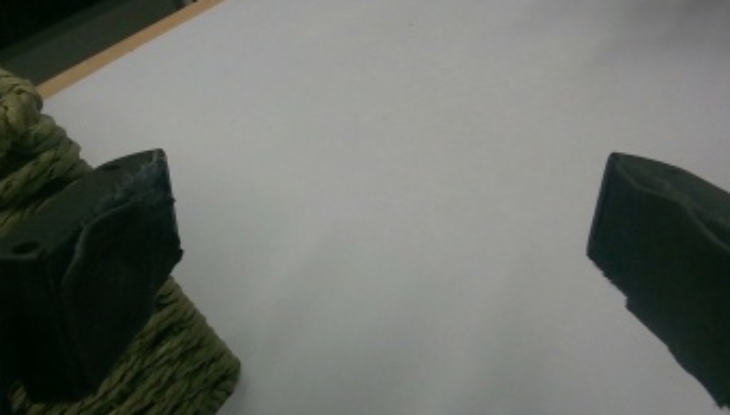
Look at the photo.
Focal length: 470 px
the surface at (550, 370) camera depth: 15 centimetres
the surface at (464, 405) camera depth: 15 centimetres
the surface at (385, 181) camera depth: 23 centimetres
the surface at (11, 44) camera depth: 138 centimetres
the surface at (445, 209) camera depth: 21 centimetres
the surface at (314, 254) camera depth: 21 centimetres
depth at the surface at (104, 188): 8 centimetres
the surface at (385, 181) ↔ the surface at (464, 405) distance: 11 centimetres
